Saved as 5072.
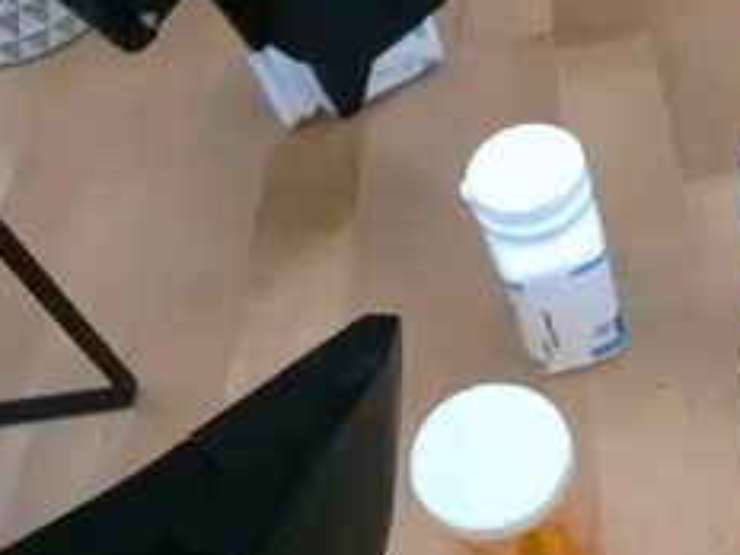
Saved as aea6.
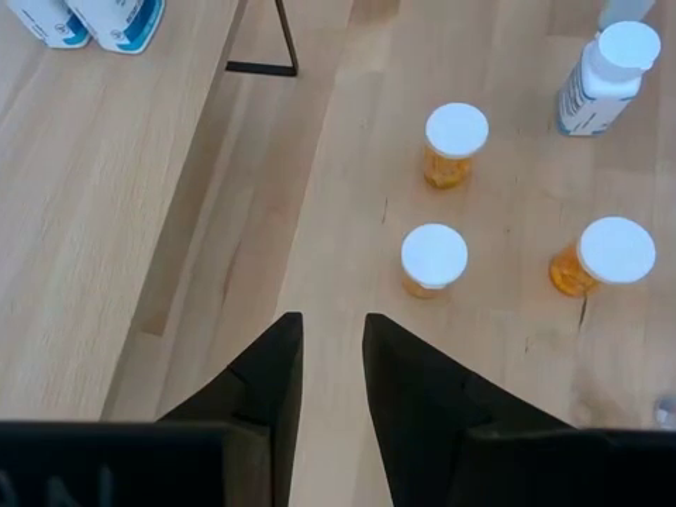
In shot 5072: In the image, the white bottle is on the right.
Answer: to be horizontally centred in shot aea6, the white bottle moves left.
